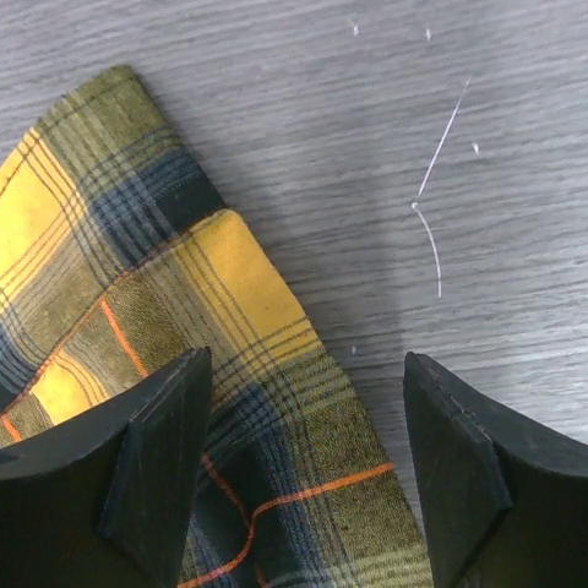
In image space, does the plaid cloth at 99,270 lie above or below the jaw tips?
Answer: above
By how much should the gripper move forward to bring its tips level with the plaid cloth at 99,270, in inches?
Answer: 1.1 in
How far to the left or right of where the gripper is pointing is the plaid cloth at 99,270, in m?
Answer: left 0.063 m
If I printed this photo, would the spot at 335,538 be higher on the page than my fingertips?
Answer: no
